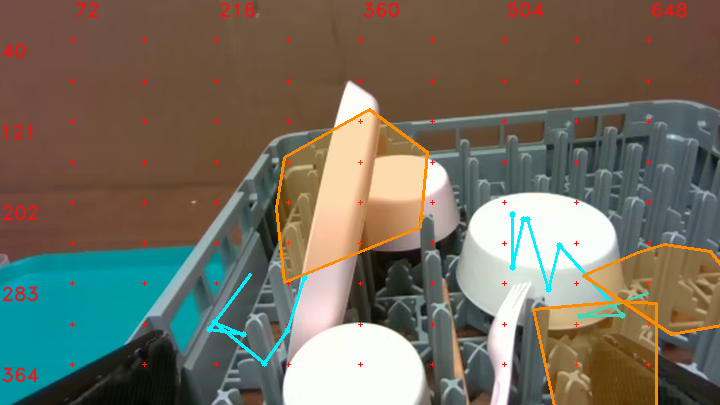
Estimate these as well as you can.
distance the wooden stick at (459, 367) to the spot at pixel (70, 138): 0.705 meters.
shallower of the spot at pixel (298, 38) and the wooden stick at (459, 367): The wooden stick at (459, 367).
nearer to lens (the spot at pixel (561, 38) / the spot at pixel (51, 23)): The spot at pixel (561, 38).
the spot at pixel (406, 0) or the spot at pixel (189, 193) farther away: The spot at pixel (189, 193).
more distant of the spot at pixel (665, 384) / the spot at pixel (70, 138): The spot at pixel (70, 138).
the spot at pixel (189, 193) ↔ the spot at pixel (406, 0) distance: 0.418 meters.
